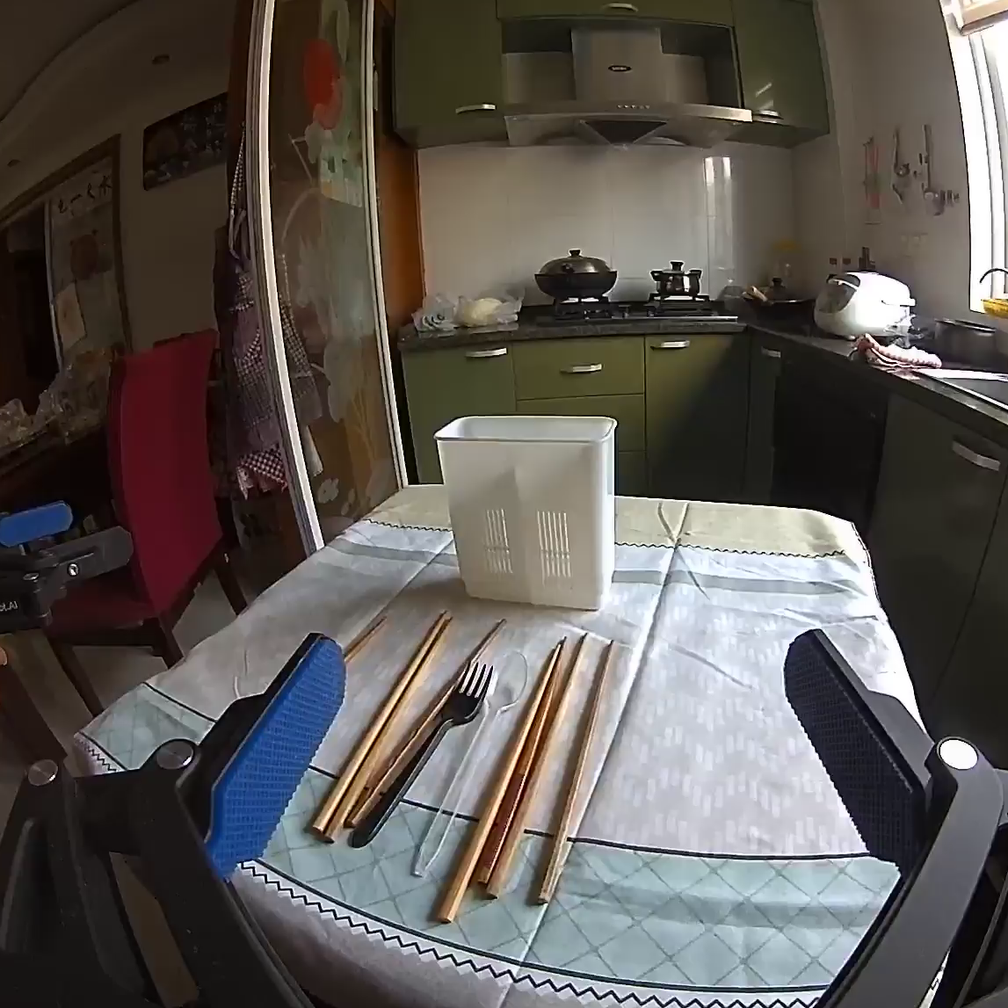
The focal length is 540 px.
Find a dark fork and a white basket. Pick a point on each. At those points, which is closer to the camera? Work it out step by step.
Dark fork: pixel (462, 707), depth ≈ 36.1 cm
White basket: pixel (530, 485), depth ≈ 42.7 cm
Comparison: 36.1 < 42.7
Answer: dark fork
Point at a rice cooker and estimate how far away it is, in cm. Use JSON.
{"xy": [858, 302], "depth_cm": 137.8}
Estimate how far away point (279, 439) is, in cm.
102.0
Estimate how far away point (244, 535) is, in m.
2.078
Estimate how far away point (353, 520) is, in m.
1.391
